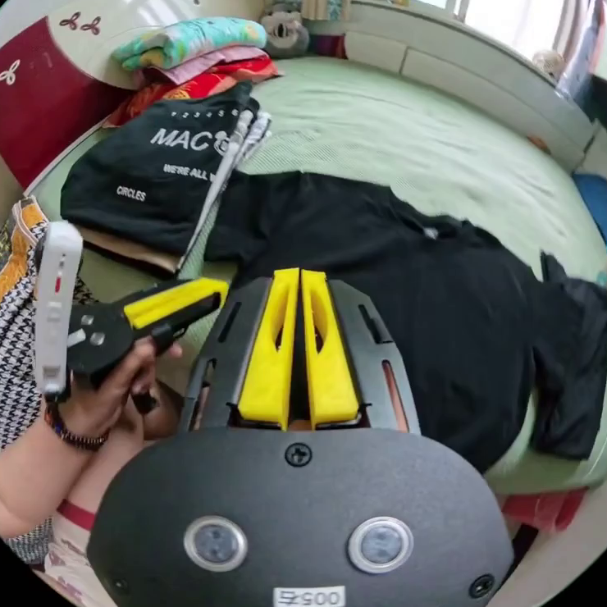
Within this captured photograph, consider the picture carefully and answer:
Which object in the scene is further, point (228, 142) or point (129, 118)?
point (129, 118)

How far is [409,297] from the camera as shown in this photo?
0.280 meters

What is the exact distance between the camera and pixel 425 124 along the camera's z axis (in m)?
0.514

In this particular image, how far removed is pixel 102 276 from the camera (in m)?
0.302

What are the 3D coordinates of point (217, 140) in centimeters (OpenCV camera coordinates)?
(-13.0, -23.8, 27.4)

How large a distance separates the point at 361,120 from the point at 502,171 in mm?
445

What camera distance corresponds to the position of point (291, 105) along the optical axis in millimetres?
495

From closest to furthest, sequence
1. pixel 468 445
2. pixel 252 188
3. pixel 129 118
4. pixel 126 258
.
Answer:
pixel 468 445, pixel 126 258, pixel 252 188, pixel 129 118

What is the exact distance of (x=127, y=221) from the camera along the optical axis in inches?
9.79

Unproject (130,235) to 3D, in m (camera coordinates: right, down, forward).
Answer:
(-0.234, -0.086, 0.250)

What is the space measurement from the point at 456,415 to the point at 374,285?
7.68 inches

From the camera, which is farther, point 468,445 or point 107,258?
point 107,258

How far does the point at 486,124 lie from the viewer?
627mm

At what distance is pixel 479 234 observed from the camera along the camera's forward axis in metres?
0.317

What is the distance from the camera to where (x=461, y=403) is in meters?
0.228

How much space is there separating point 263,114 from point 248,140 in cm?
9.3

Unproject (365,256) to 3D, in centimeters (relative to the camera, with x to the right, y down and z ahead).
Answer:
(8.4, -6.3, 29.8)

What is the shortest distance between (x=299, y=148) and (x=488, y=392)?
1.688 ft

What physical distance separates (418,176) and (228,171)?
359mm

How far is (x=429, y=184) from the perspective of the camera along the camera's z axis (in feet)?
1.215

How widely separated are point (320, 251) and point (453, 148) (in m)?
0.554

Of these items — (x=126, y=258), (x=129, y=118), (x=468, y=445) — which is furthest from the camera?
(x=129, y=118)

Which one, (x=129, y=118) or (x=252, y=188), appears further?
(x=129, y=118)
